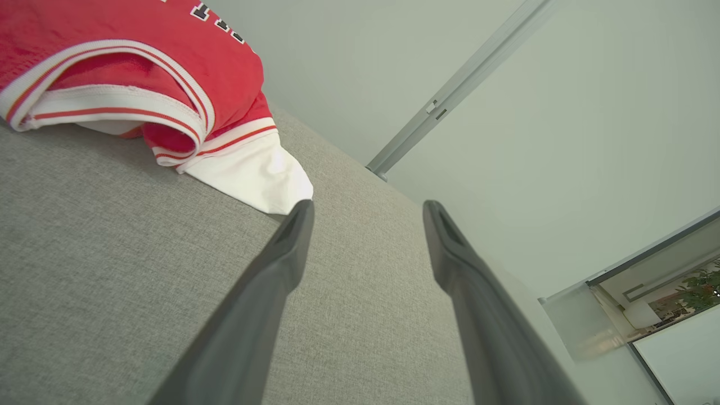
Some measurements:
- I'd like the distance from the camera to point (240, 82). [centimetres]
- 25.3 centimetres
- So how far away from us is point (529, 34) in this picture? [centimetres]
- 62.5 centimetres
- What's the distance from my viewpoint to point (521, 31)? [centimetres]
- 62.3 centimetres
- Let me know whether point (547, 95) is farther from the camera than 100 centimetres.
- No
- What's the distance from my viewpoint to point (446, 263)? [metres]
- 0.084 metres
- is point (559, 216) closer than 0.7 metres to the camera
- No
